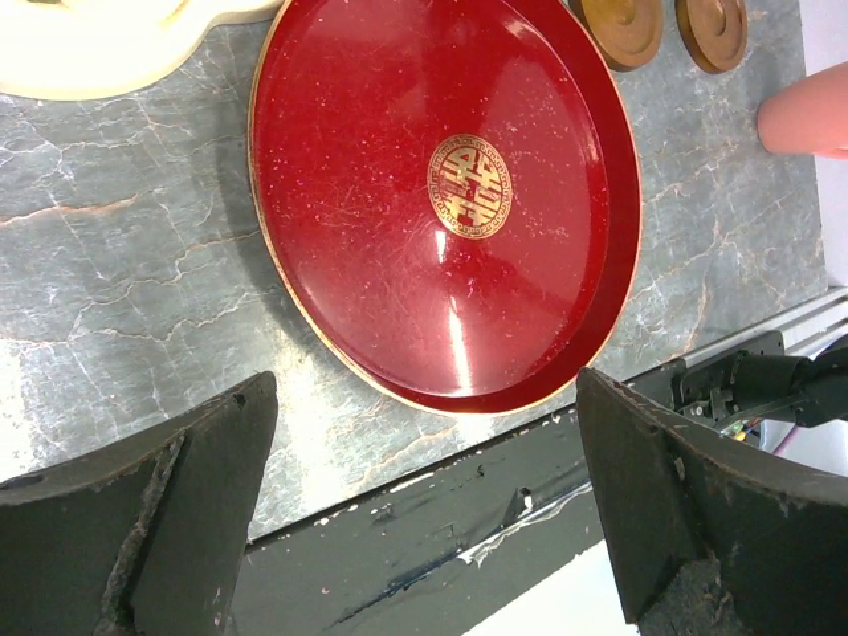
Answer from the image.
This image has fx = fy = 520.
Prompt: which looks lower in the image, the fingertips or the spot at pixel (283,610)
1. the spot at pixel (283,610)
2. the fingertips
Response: 1.

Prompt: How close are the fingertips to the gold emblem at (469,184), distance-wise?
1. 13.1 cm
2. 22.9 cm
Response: 2.

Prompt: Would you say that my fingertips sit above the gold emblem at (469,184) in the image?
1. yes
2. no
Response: 2.

